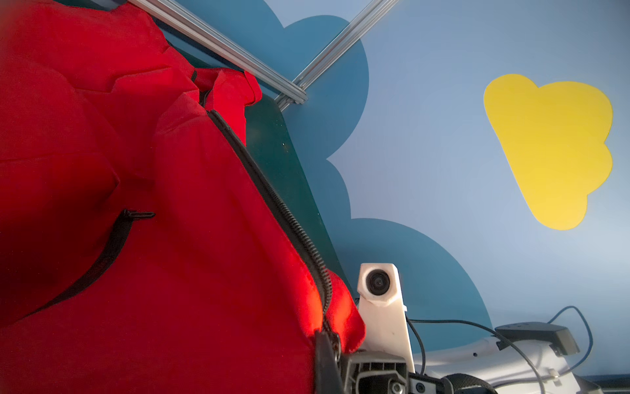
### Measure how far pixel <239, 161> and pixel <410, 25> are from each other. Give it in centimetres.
71.1cm

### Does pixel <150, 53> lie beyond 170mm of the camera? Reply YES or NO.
YES

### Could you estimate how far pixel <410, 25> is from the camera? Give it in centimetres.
59.0cm

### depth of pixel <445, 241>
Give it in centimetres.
60.4cm

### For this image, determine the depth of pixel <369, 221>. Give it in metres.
0.706m

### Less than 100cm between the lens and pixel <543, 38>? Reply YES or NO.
YES

